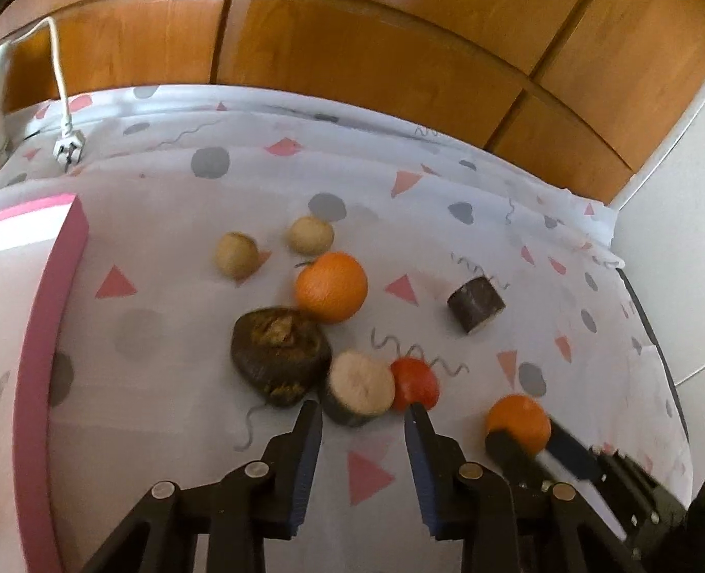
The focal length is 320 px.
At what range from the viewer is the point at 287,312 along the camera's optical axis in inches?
5.65

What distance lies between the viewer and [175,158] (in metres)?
0.20

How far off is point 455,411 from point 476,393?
2.3cm

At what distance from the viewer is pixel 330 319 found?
0.528 feet

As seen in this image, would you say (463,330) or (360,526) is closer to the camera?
(360,526)

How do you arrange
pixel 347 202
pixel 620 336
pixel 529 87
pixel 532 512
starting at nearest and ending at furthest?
1. pixel 532 512
2. pixel 347 202
3. pixel 620 336
4. pixel 529 87

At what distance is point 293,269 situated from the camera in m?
0.19

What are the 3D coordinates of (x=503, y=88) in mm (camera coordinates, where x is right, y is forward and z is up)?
(200, 334, 280)

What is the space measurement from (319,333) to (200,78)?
33.9cm

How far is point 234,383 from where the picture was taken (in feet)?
0.44

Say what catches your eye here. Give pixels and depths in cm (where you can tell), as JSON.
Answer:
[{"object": "red tomato", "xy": [415, 383], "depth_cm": 14.4}, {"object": "dark lumpy fruit", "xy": [279, 354], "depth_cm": 12.9}, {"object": "pink-edged box", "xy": [51, 297]}]

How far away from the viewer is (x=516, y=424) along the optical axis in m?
0.14

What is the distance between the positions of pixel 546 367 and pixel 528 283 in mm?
93

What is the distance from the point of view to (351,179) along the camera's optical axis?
24.9 centimetres

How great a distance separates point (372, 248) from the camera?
0.741 ft

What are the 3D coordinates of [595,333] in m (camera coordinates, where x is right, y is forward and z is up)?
(0.273, 0.276, -0.043)

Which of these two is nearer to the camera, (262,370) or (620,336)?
(262,370)

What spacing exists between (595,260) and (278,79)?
20.41 inches
